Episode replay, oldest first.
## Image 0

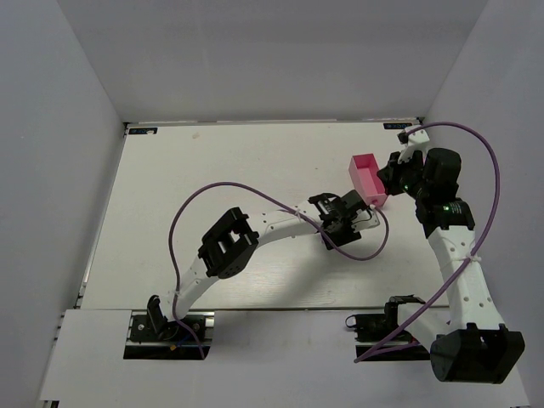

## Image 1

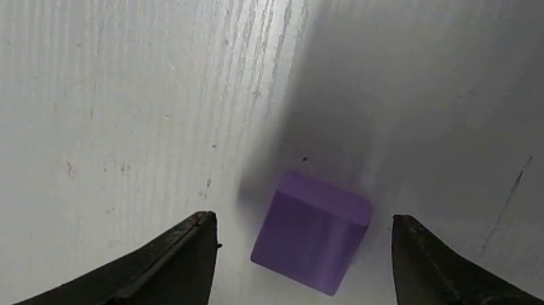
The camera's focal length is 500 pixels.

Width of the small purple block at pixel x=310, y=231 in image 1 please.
2.9 cm

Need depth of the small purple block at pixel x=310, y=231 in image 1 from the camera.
14.8 cm

